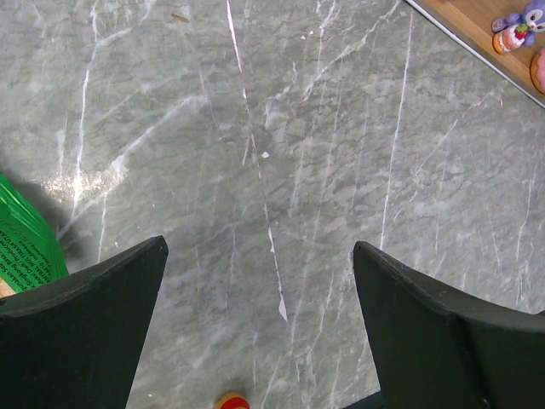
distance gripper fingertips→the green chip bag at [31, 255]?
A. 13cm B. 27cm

A

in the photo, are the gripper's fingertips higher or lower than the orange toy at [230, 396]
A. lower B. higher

B

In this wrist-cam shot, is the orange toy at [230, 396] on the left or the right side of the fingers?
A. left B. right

A

